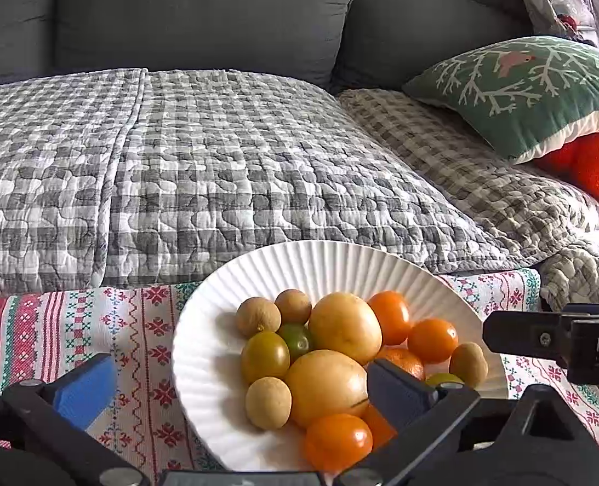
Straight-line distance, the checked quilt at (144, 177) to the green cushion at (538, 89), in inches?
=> Roughly 18.9 inches in a straight line.
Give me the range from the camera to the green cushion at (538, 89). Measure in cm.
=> Its depth is about 43.6 centimetres.
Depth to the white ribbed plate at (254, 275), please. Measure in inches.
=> Somewhere near 11.0 inches.
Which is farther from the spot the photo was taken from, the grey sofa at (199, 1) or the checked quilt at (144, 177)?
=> I'd go with the grey sofa.
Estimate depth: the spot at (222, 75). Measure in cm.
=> Approximately 63.7 centimetres.
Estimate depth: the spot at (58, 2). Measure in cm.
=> That's 58.8 centimetres.
